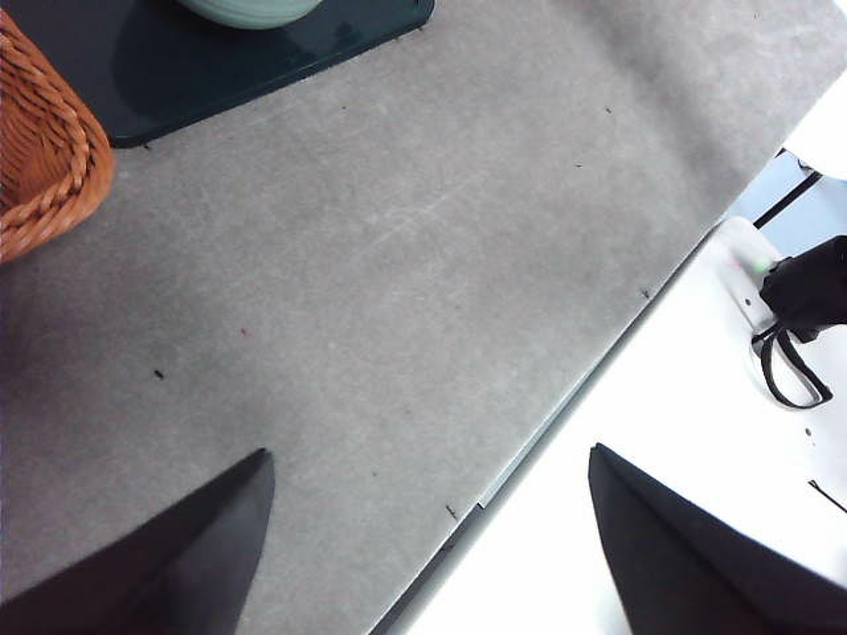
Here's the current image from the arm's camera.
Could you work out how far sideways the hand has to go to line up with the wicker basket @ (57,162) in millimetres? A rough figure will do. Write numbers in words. one hundred fifty millimetres to the left
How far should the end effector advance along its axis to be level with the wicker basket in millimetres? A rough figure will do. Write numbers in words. one hundred forty millimetres
